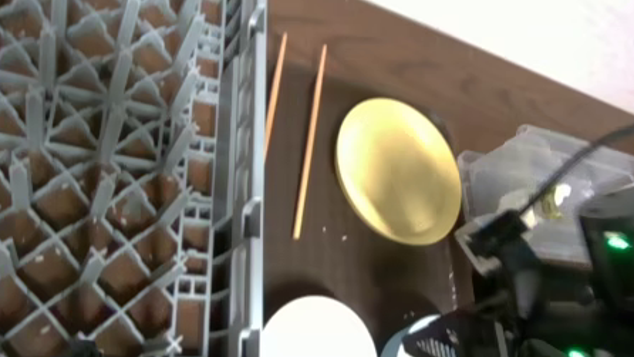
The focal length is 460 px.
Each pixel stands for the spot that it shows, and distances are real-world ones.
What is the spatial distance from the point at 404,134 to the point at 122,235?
36.0 cm

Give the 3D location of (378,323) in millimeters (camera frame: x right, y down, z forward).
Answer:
(64, 152, 479)

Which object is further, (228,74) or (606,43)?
(606,43)

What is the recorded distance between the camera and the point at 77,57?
1.317 feet

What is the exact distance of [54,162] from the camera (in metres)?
0.366

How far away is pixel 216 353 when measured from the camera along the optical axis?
36.0 cm

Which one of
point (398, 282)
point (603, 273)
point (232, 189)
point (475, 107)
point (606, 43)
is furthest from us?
point (606, 43)

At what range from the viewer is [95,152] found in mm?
384

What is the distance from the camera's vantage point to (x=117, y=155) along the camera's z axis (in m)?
0.389

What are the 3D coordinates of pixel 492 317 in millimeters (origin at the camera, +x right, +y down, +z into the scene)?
(119, 95, 311)

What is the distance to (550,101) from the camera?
0.829 m

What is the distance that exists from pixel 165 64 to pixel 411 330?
0.357 meters

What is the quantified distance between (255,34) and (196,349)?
0.901ft

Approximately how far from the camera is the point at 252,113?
0.384 metres

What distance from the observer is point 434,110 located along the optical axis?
656 mm

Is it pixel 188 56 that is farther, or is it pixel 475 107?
pixel 475 107

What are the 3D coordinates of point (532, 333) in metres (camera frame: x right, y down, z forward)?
(0.144, 0.104, 0.307)

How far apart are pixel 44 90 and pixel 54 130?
3.6cm

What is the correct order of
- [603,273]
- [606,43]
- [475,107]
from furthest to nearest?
[606,43], [475,107], [603,273]

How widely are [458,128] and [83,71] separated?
487mm

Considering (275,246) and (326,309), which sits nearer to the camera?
(326,309)

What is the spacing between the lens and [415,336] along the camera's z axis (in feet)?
1.210

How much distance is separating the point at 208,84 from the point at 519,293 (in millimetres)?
337
